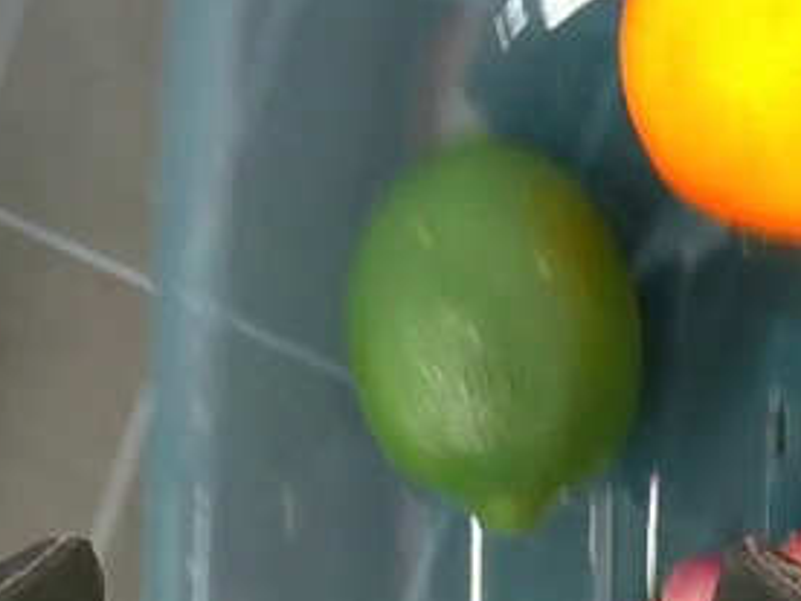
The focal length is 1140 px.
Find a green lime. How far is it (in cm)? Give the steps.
Location: (491, 303)
Edge pixels: (387, 200), (601, 468)
Size in the image = √((601 − 387)² + (468 − 200)²) = 343 px
Physical size ≈ 7.5 cm
Distance = focal length × physical size ÷ size in the image = 1140 × 7.5 ÷ 343 = 24.9 cm
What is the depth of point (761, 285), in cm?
26.8
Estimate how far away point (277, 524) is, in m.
0.33
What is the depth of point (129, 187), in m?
0.35
